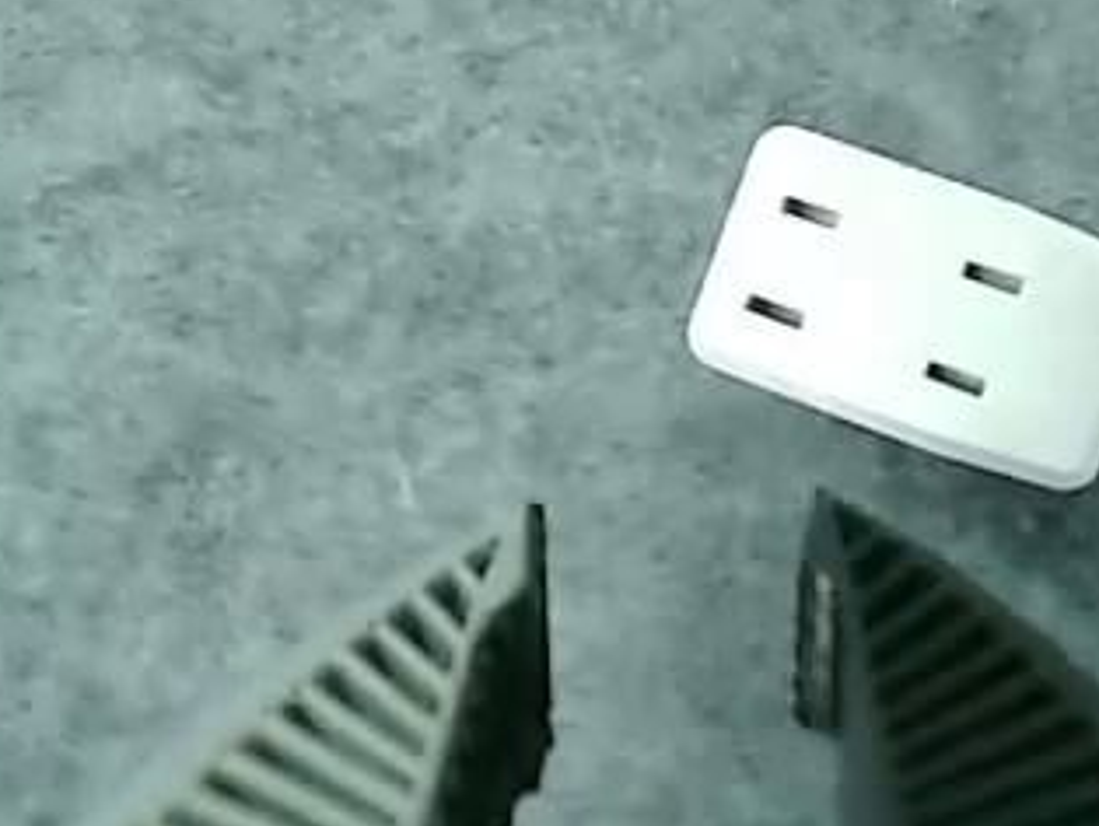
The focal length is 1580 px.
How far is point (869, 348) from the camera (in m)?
0.177
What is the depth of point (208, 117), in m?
0.215
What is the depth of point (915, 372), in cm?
17.6
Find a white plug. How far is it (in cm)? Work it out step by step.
Position in the image: (883, 295)
Opposite edges: (912, 441), (999, 201)
Size in the image = sqrt((999 - 912)**2 + (441 - 201)**2) = 255 px
Real size ~ 2.9 cm
Distance = focal length * real size / size in the image = 1580 * 2.9 / 255 = 18.0 cm
